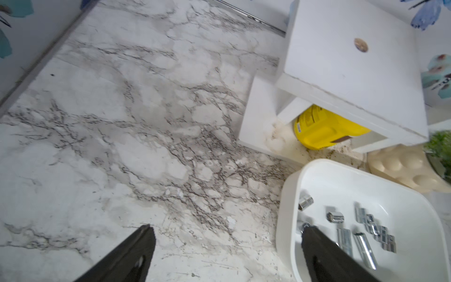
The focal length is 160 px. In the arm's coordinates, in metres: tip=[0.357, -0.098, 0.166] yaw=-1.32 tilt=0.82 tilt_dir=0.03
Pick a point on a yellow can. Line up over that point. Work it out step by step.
Yellow can: pixel (324, 129)
Where the gripper would land: (204, 214)
Error right in the picture ≈ 0.158 m
Error up in the picture ≈ 0.106 m
Picture right, in the arm's axes = (cos(yaw), sin(yaw)) = (cos(-1.32), sin(-1.32)) = (0.248, -0.969)
Picture up, in the arm's axes = (-sin(yaw), cos(yaw)) = (0.969, 0.248)
Move = error right * picture right + error up * picture up = 0.158 * (0.248, -0.969) + 0.106 * (0.969, 0.248) = (0.142, -0.127) m
New position = tip + move = (0.357, -0.098) + (0.142, -0.127) = (0.499, -0.225) m
Distance to move = sqrt(0.142^2 + (-0.127)^2) = 0.191 m
Lined up already (within 0.02 m)? 0.191 >= 0.02, so no
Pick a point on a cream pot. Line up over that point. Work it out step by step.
Cream pot: pixel (400, 168)
Where the gripper would land: (204, 214)
Error right in the picture ≈ 0.305 m
Error up in the picture ≈ 0.061 m
Picture right, in the arm's axes = (cos(yaw), sin(yaw)) = (cos(-1.32), sin(-1.32)) = (0.248, -0.969)
Picture up, in the arm's axes = (-sin(yaw), cos(yaw)) = (0.969, 0.248)
Move = error right * picture right + error up * picture up = 0.305 * (0.248, -0.969) + 0.061 * (0.969, 0.248) = (0.135, -0.280) m
New position = tip + move = (0.357, -0.098) + (0.135, -0.280) = (0.492, -0.378) m
Distance to move = sqrt(0.135^2 + (-0.280)^2) = 0.311 m
Lined up already (within 0.02 m)? 0.311 >= 0.02, so no
